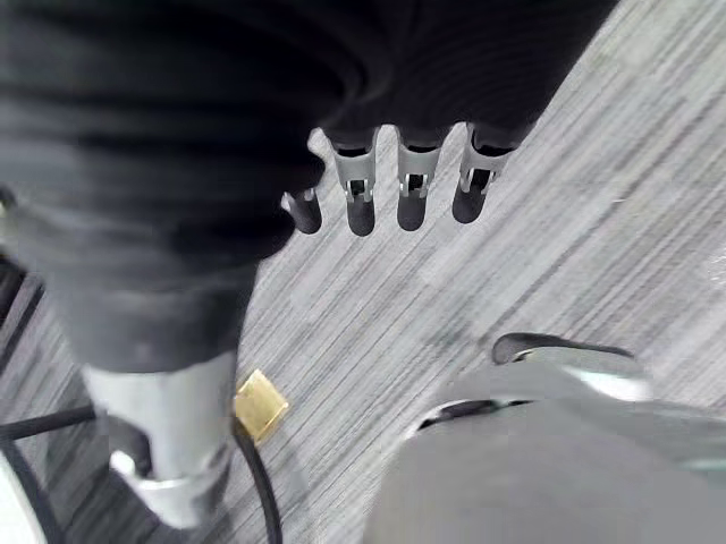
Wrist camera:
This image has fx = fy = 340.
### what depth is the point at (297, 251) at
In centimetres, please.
74.5 centimetres

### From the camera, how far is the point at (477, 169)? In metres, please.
0.146 metres

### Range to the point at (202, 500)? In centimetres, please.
9.1 centimetres

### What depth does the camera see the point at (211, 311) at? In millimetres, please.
62 millimetres

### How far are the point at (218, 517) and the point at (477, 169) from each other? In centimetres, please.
90.2 centimetres

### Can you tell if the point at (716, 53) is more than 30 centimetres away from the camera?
Yes

